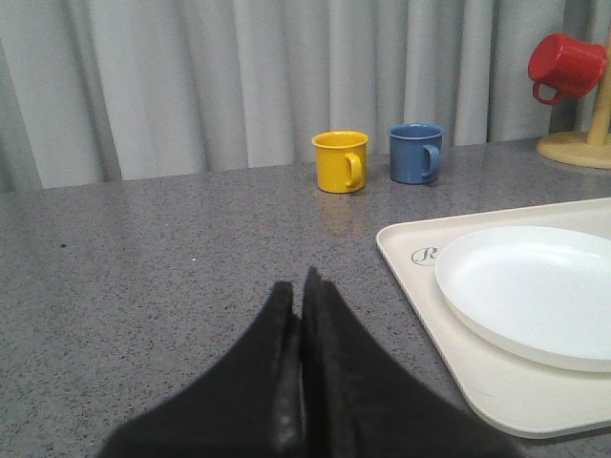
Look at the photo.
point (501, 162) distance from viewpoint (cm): 70.2
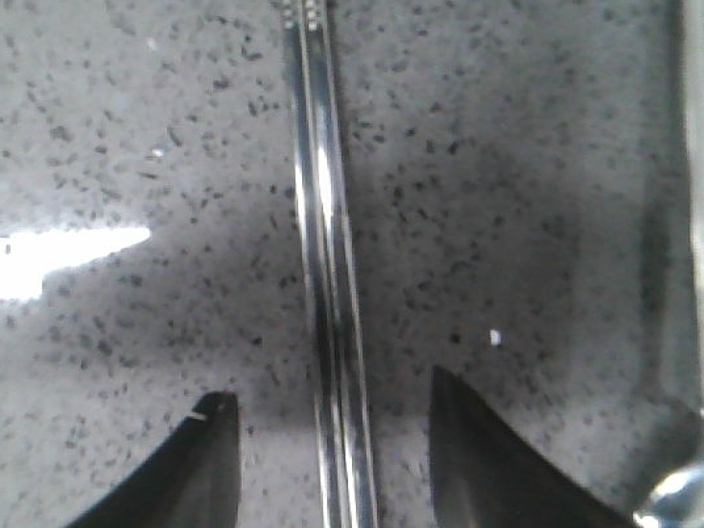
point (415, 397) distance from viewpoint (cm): 14.7
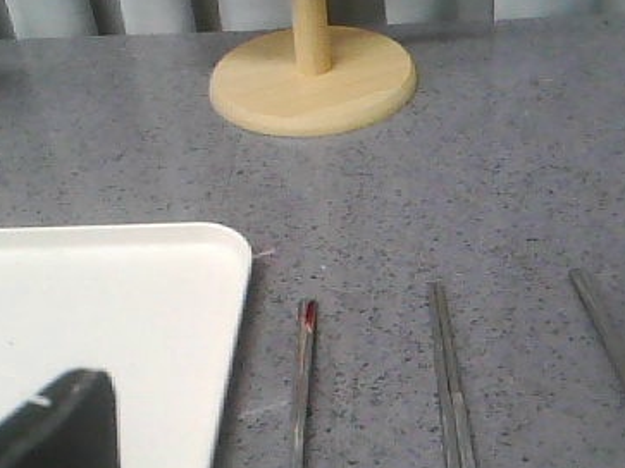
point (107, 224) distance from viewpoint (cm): 49.9
